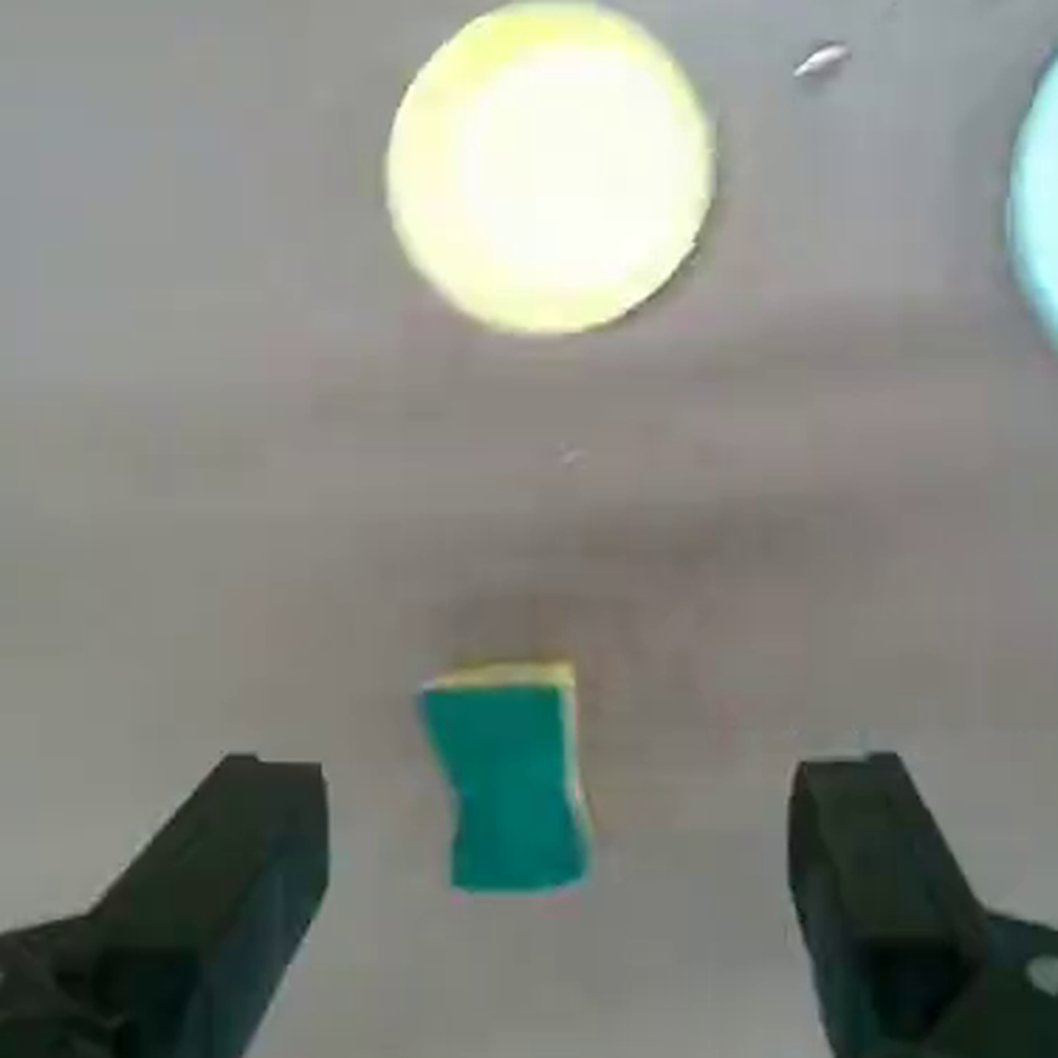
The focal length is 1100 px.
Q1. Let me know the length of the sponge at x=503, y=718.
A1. 0.105 m.

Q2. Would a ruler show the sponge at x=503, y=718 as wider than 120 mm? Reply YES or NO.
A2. NO.

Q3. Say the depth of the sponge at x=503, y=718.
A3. 0.484 m.

